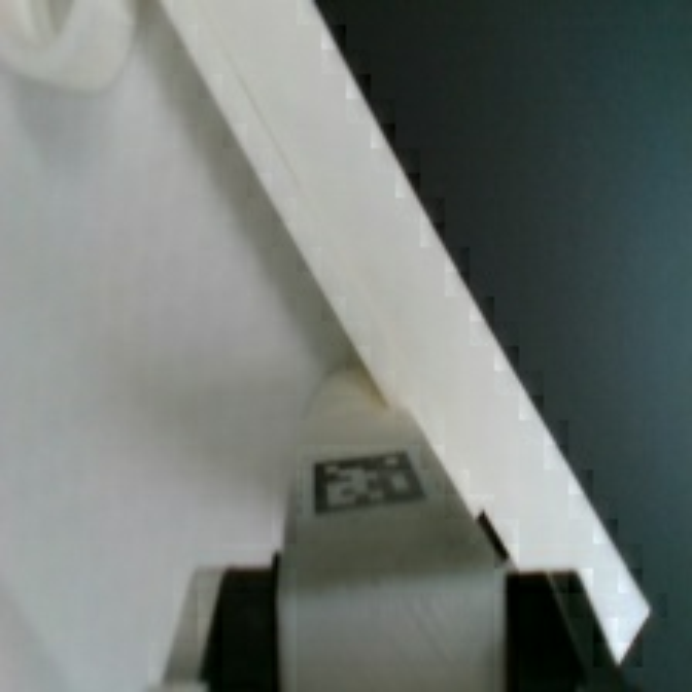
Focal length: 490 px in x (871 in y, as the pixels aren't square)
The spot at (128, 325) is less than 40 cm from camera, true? Yes.
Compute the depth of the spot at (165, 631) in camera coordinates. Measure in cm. 16.7 cm.
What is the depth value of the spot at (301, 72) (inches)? 4.8 in.
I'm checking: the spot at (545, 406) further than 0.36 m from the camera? No.
